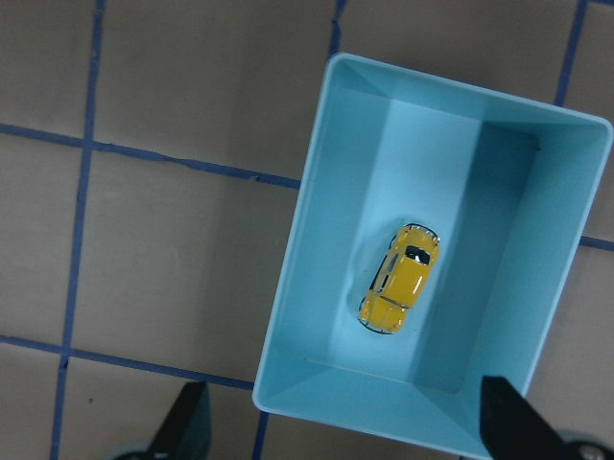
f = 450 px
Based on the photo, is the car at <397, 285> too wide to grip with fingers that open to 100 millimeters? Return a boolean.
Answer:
False
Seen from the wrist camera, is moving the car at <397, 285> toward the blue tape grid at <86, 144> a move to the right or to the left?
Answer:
Left
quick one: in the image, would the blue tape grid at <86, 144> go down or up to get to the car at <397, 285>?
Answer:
Down
